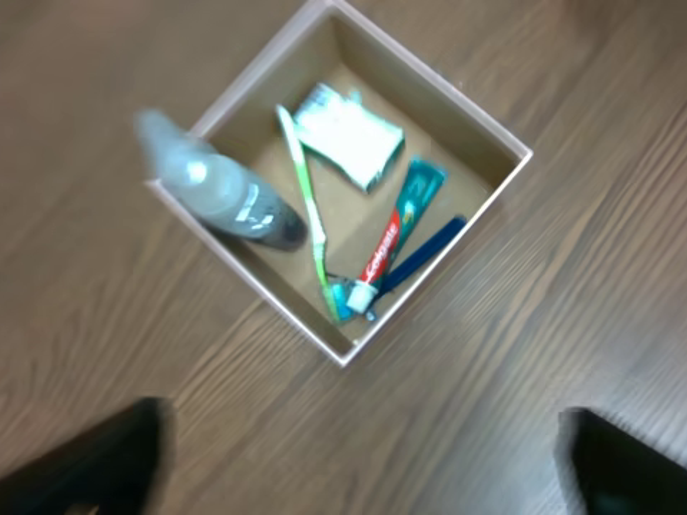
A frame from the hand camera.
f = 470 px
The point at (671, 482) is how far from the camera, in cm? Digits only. 6
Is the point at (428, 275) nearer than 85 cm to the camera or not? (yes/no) Yes.
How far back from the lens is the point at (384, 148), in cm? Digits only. 39
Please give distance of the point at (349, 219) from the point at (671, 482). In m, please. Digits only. 0.36
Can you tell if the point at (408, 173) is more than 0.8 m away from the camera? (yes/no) No.
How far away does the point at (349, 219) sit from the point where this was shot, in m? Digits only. 0.41
